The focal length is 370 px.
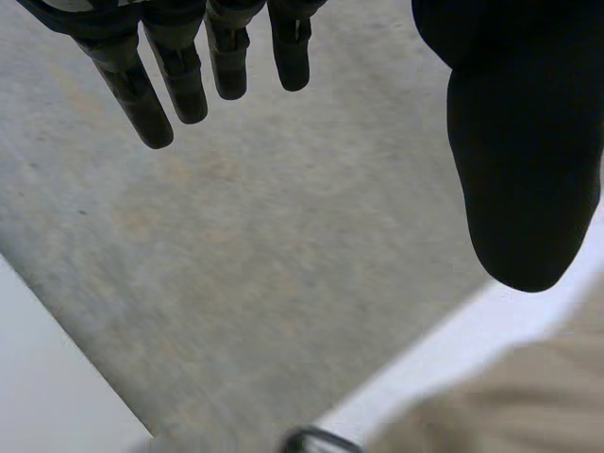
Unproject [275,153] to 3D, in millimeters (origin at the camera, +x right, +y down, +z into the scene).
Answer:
(-41, -113, 550)

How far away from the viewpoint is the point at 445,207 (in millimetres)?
570

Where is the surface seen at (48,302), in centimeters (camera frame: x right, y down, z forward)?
(-36.9, 10.6, 53.3)

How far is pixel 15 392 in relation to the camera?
498 mm

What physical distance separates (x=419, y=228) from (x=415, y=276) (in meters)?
0.074

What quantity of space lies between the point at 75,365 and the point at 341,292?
0.400 metres

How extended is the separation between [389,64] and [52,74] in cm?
49.3

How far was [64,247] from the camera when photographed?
0.533 meters

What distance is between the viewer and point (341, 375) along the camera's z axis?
56.8 cm

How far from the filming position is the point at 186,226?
0.543 m

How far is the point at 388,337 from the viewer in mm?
571

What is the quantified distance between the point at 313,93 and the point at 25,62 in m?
0.415

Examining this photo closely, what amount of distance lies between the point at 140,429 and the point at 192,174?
38.4 cm

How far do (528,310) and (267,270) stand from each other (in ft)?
1.225

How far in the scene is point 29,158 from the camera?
0.527m

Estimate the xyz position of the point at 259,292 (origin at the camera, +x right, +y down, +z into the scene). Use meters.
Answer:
(-0.065, 0.093, 0.554)

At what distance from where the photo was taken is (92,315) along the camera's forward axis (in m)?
0.538

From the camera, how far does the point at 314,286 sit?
1.837 feet
